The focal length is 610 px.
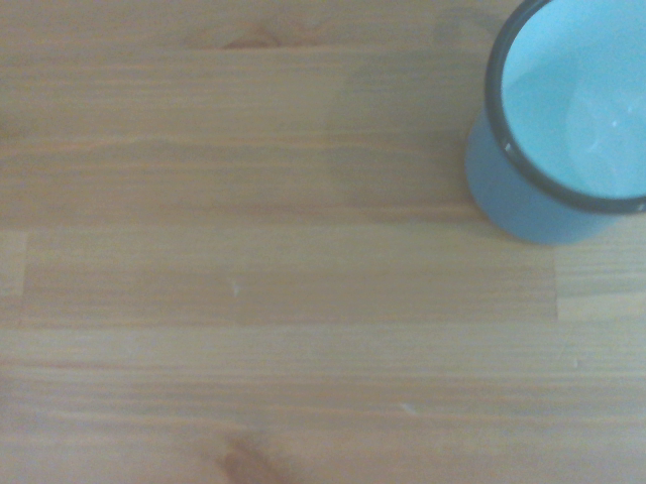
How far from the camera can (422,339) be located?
29.0 cm

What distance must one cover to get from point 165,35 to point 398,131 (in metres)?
0.13

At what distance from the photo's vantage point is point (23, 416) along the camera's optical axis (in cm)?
29.7

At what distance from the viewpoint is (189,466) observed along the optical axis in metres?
0.29

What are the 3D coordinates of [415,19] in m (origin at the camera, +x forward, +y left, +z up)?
(0.317, -0.047, 0.115)

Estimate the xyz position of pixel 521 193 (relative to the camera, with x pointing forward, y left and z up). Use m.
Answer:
(0.241, -0.078, 0.019)

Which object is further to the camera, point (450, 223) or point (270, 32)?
point (270, 32)

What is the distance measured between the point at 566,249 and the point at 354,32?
0.15 meters

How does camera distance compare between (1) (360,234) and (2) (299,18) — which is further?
(2) (299,18)

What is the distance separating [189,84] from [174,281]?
103 mm

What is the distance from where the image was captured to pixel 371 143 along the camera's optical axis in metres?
0.31

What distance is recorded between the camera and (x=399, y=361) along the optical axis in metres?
0.29

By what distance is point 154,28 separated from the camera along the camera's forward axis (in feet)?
1.07

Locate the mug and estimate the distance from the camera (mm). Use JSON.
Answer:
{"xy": [565, 125], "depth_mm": 298}

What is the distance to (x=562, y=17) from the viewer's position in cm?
24.8

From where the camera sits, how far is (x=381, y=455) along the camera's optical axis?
0.927ft

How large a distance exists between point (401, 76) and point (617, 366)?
17.3 centimetres

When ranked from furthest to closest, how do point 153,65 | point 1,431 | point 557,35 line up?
point 153,65, point 1,431, point 557,35
